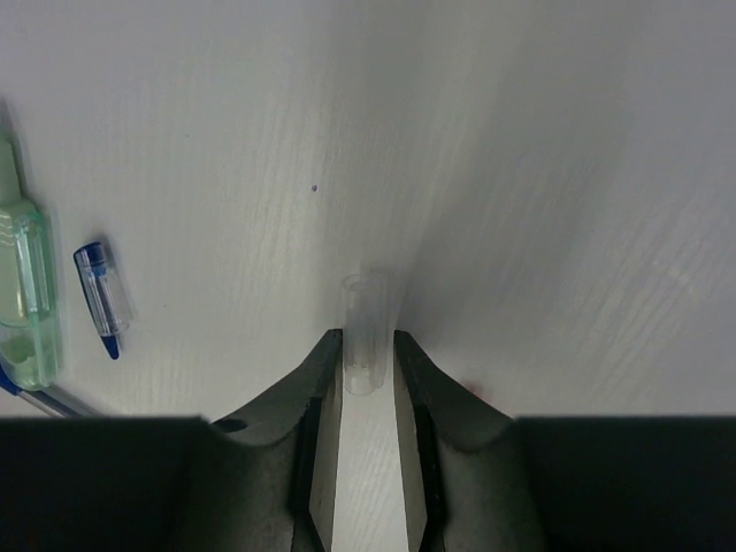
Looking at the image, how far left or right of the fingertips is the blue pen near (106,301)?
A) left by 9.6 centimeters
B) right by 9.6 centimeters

A) left by 9.6 centimeters

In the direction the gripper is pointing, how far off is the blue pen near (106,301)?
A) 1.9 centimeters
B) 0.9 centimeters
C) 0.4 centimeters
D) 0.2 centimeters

A) 1.9 centimeters

